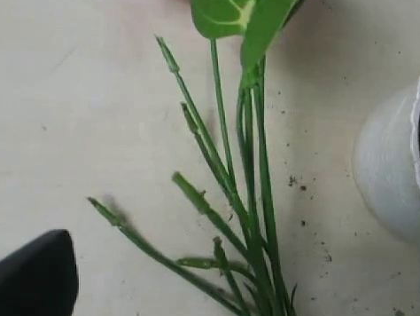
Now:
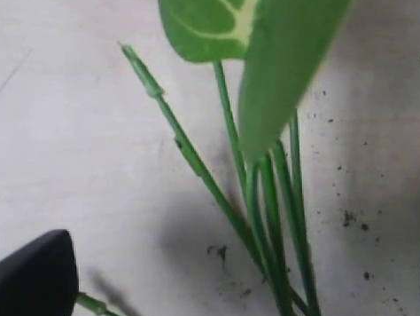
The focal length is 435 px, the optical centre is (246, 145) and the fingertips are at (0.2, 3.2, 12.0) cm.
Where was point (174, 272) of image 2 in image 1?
[166, 204]
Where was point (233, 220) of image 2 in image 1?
[214, 168]
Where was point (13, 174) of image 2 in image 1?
[61, 122]
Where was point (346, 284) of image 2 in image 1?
[289, 227]
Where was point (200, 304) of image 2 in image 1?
[183, 230]
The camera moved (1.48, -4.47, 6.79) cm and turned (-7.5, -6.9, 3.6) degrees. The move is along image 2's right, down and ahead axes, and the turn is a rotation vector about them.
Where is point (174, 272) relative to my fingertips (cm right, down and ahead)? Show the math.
Same point in image 1: (166, 204)
Lens distortion: small
Corrected for the turn = (166, 204) rotated by (7.5, 6.9, -3.6) degrees = (222, 149)
Shift in y = 149 - 272 = -123 px
Pixels from centre = 149 - 145 = 4 px
Depth = (focal length · move down - pixels from centre · move ahead) / shift = (435 · (-4.47) - 4 · 6.79) / (-123) = (-1944.45 - 27.16) / (-123) = -1971.61 / (-123) = 16.0 cm
Right of the camera = (x - centre x) · depth / focal length = (174 - 246) · 16.0 / 435 = -2.6 cm
Down from the camera = (y - centre y) · depth / focal length = (272 - 145) · 16.0 / 435 = 4.7 cm
From the fingertips = (right, down, depth) - fingertips = (-2.6, 4.7, 16.0) - (0.2, 3.2, 12.0) = (-2.8, 1.5, 4.0) cm
Between the fingers? no
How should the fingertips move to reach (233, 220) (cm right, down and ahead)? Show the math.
Same point in image 1: (214, 168)
Lens distortion: small
Corrected for the turn = (214, 168) rotated by (7.5, 6.9, -3.6) degrees = (266, 111)
Shift in y = 111 - 220 = -109 px
Pixels from centre = 111 - 145 = -34 px
Depth = (focal length · move down - pixels from centre · move ahead) / shift = (435 · (-4.47) - (-34) · 6.79) / (-109) = (-1944.45 - (-230.86)) / (-109) = -1713.59 / (-109) = 15.7 cm
Right of the camera = (x - centre x) · depth / focal length = (233 - 246) · 15.7 / 435 = -0.5 cm
Down from the camera = (y - centre y) · depth / focal length = (220 - 145) · 15.7 / 435 = 2.7 cm
From the fingertips = (right, down, depth) - fingertips = (-0.5, 2.7, 15.7) - (0.2, 3.2, 12.0) = (-0.7, -0.5, 3.7) cm
Between the fingers? no
